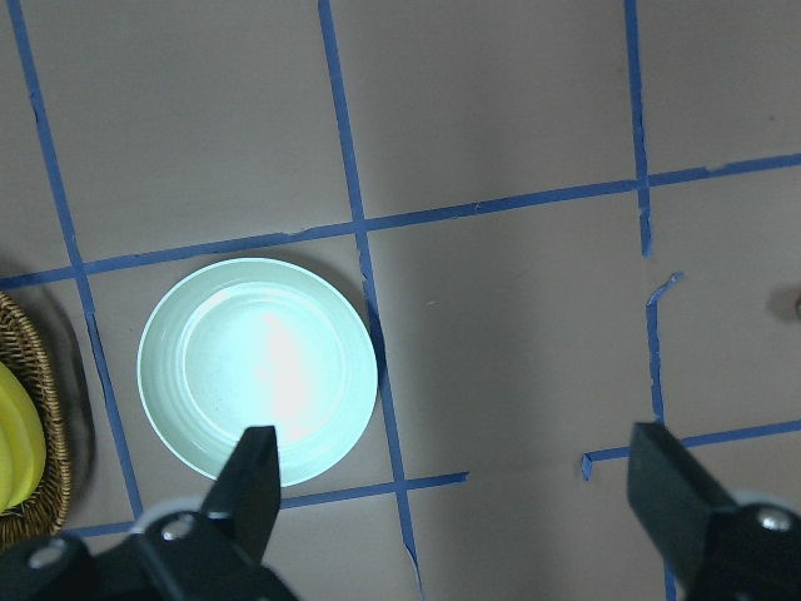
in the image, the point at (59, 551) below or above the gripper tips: below
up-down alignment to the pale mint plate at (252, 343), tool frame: 7 cm down
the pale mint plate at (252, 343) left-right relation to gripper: left
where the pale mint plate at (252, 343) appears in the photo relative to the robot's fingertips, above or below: above
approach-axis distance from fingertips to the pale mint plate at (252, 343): 33 cm
